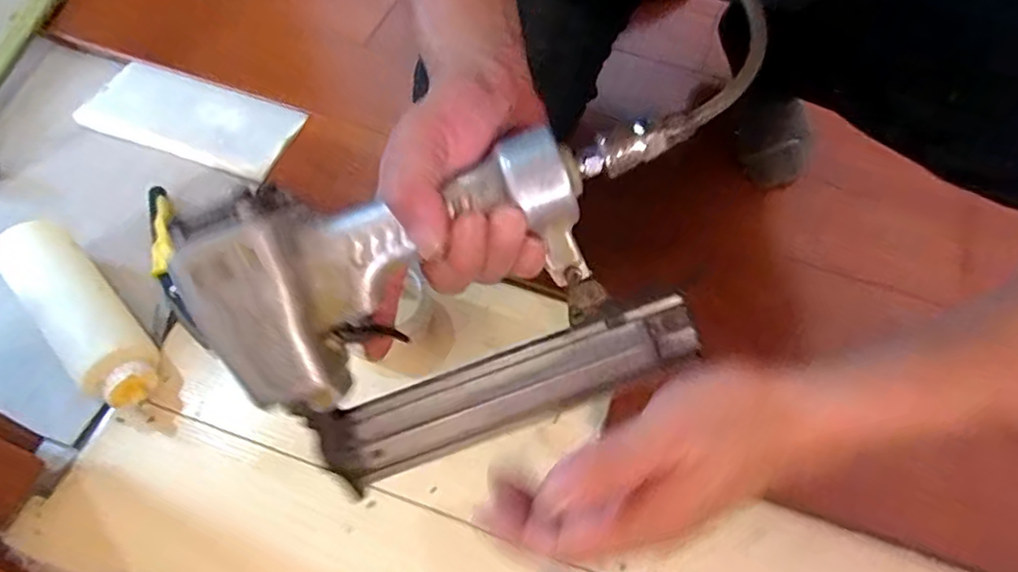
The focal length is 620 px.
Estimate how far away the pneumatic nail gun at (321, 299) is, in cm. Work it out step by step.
Edge pixels: (200, 337), (578, 179)
Actual size ≈ 21.6 cm
Apparent size = sqrt((578 - 200)^2 + (337 - 179)^2) = 410 px
Depth = focal length * actual size / apparent size = 620 * 21.6 / 410 = 32.7 cm
